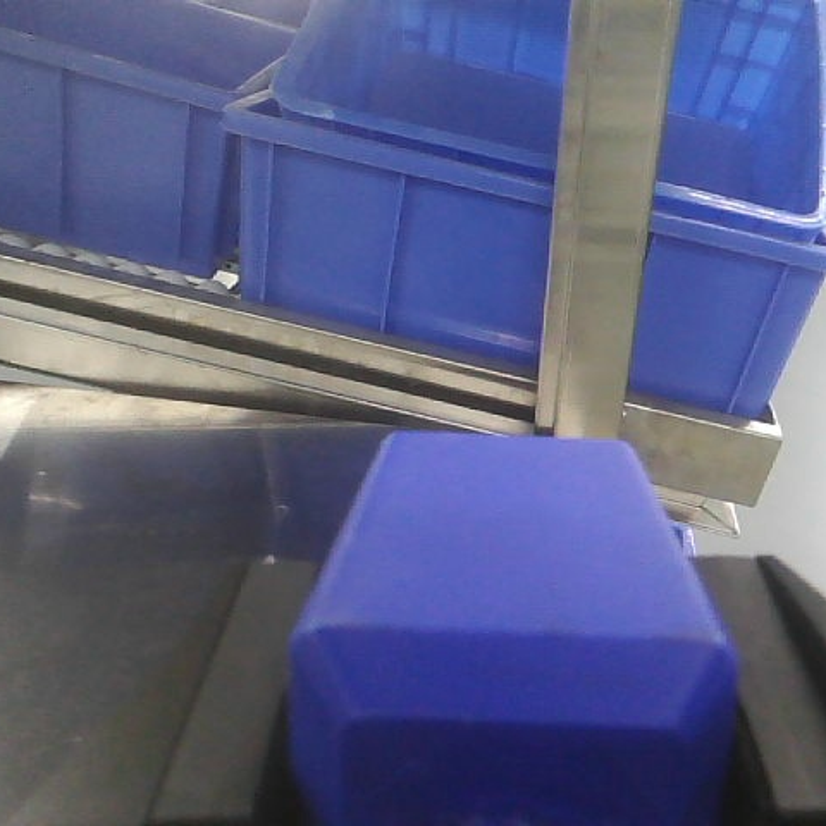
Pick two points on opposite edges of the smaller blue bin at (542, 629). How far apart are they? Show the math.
Physical size ≈ 3.8 cm
Edges: (295, 629), (723, 629)
Apparent size = 723 - 295 = 428 px
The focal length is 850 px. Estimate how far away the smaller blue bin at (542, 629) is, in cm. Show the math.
Depth = focal length × physical size / apparent size = 850 × 3.8 / 428 = 7.5 cm
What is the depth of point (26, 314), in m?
0.657
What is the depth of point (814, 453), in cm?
212.1
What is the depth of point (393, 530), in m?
0.093
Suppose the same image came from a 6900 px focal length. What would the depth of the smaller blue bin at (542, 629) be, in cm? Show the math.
Depth = focal length × physical size / apparent size = 6900 × 3.8 / 428 = 61.3 cm
